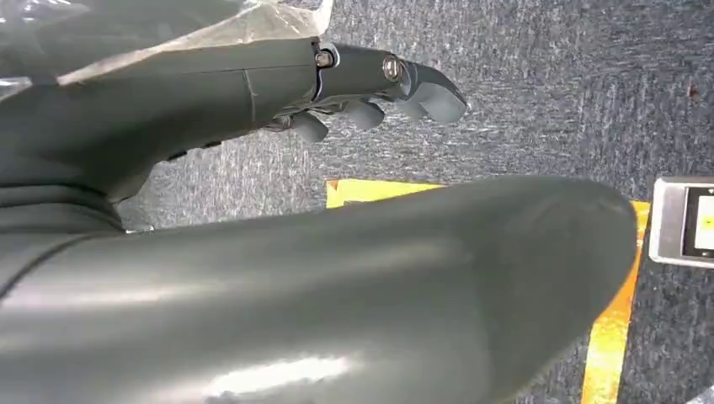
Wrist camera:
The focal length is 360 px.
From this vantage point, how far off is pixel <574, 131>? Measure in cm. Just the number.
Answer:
53.4
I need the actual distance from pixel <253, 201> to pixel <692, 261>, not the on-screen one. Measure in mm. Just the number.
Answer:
809
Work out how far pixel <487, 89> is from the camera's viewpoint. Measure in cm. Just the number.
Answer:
58.9
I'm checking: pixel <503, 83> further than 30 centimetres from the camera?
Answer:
Yes.
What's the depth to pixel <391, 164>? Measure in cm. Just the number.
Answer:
68.5
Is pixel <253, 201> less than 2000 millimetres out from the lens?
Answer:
Yes.
